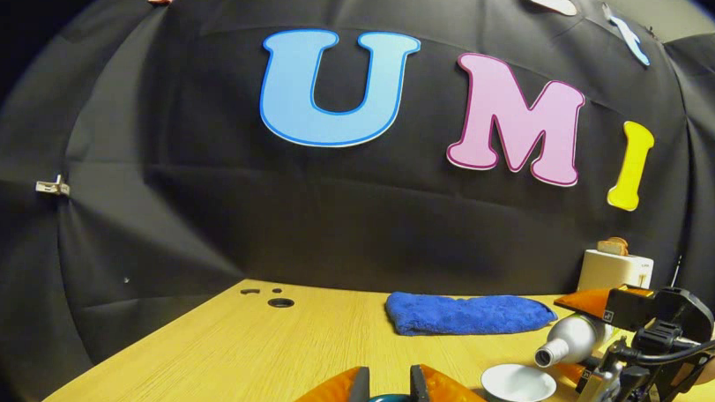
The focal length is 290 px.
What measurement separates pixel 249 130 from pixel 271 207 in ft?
0.629

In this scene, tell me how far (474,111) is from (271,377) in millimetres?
641

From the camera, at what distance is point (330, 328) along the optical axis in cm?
41.2

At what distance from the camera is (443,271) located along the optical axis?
599mm

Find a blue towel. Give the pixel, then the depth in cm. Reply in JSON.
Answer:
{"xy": [467, 315], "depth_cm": 42.8}

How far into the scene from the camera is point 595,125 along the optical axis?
540 mm

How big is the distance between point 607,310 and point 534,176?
0.466m

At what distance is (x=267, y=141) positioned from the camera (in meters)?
0.539

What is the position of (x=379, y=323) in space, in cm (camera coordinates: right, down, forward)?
(3.6, 24.6, 45.4)

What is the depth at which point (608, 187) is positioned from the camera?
0.551 meters

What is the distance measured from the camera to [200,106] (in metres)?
0.515

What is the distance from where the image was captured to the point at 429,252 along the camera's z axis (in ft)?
1.945

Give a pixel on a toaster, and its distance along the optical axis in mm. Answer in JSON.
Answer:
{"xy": [614, 268], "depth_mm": 456}

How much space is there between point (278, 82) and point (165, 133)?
0.952 ft

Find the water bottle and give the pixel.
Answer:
(571, 340)

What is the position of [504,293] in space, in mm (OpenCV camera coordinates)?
(373, 259, 601)

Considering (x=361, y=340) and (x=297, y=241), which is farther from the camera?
(x=297, y=241)

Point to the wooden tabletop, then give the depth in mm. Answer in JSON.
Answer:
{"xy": [242, 368], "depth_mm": 253}

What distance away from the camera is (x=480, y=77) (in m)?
0.532

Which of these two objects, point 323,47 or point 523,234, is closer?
point 323,47

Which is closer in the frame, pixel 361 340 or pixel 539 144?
pixel 361 340
